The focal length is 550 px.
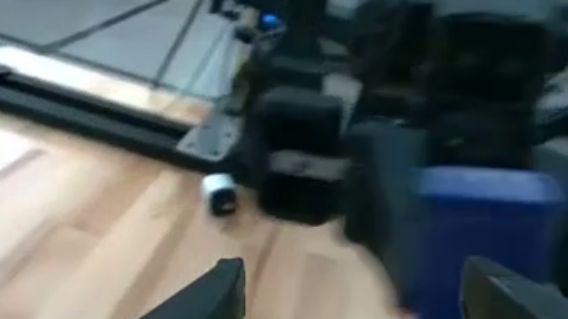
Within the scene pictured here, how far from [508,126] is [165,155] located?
1.461 feet

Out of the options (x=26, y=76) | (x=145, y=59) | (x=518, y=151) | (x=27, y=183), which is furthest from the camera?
(x=145, y=59)

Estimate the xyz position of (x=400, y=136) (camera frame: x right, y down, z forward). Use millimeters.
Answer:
(47, -9, 217)

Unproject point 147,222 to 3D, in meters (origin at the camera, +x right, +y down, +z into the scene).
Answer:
(-0.128, 0.059, 0.513)

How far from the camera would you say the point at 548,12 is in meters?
0.208

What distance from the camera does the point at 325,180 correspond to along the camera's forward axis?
0.245m

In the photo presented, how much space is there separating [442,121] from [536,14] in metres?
0.056

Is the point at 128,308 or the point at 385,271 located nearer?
the point at 385,271

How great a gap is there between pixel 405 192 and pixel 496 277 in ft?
0.363

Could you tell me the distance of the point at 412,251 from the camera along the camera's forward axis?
0.537ft

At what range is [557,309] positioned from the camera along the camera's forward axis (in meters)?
0.078

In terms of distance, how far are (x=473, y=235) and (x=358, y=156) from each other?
7.6cm

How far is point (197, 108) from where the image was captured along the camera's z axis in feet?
2.387

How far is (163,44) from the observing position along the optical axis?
3.491 m

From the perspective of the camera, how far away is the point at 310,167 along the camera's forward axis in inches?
9.56

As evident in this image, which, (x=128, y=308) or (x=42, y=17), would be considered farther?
(x=42, y=17)

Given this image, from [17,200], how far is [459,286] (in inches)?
17.60

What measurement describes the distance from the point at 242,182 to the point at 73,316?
0.833ft

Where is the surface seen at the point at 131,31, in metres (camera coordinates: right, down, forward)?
(-0.971, -0.820, 3.570)

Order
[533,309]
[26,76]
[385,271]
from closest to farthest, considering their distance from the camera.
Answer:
[533,309]
[385,271]
[26,76]

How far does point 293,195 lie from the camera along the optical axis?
254 mm

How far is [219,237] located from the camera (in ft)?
1.704

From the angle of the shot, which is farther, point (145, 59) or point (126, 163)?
point (145, 59)
